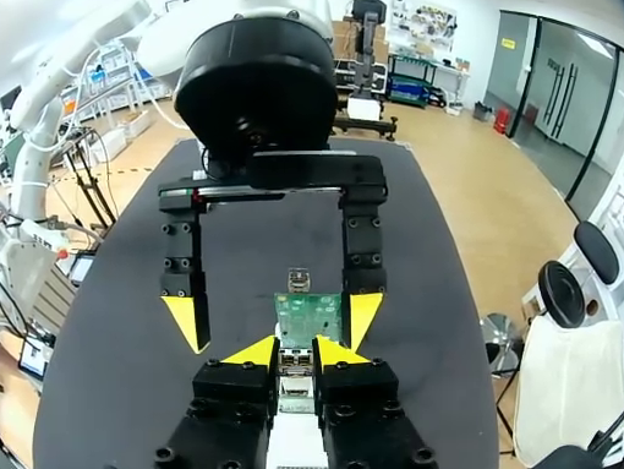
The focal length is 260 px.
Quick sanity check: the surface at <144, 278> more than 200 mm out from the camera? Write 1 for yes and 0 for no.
1
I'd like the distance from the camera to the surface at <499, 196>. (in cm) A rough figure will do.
182 cm
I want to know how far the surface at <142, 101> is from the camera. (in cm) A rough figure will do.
328 cm
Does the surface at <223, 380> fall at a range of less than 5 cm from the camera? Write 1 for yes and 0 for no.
0
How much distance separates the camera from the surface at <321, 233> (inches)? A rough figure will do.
17 in
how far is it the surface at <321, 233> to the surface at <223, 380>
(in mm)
361 mm
